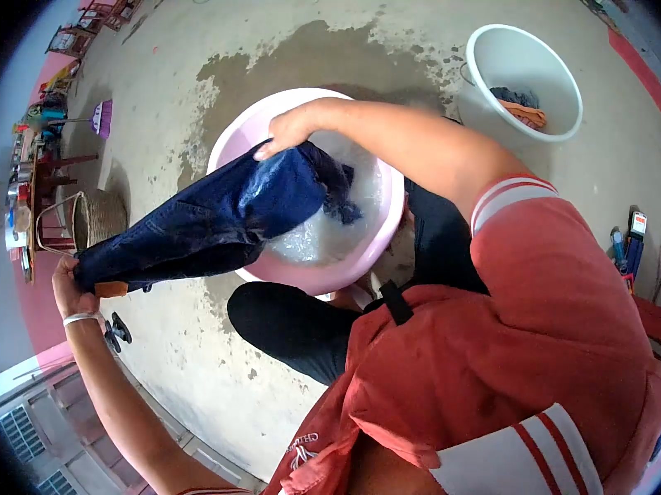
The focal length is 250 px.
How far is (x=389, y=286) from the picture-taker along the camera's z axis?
1.602 feet

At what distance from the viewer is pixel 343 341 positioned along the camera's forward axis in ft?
1.455

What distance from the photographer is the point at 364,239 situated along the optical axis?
28.81 inches

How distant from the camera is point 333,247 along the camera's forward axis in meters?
0.755

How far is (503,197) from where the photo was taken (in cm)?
15.6

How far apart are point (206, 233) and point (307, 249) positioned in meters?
0.386

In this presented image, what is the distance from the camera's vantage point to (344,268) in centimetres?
67.6

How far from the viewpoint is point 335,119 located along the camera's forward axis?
0.900 ft

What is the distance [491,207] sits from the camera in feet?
0.536

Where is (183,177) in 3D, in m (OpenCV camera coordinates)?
(-0.664, -0.315, 0.975)

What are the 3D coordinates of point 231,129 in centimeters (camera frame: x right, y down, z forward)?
(-29.7, -34.8, 65.1)

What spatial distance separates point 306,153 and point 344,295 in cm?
49.2

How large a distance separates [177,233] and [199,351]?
0.951 meters

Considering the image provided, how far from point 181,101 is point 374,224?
1069 mm

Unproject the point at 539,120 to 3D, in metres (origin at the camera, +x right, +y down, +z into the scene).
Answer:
(0.588, -0.373, 0.469)

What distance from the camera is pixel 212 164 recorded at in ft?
2.226
